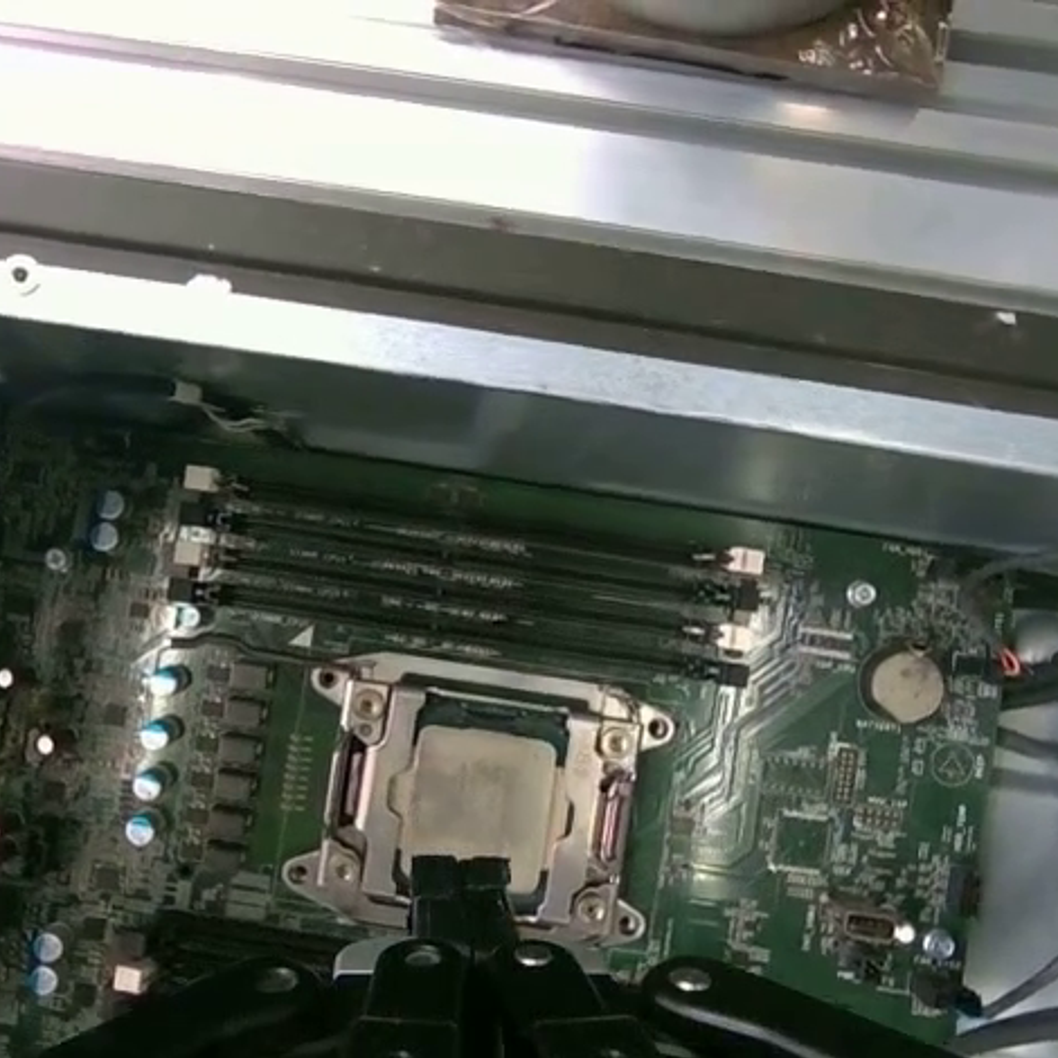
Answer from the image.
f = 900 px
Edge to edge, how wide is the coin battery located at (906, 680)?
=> around 2.3 cm
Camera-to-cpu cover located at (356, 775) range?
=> around 24.8 cm
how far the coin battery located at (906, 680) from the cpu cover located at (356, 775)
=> around 15.4 cm
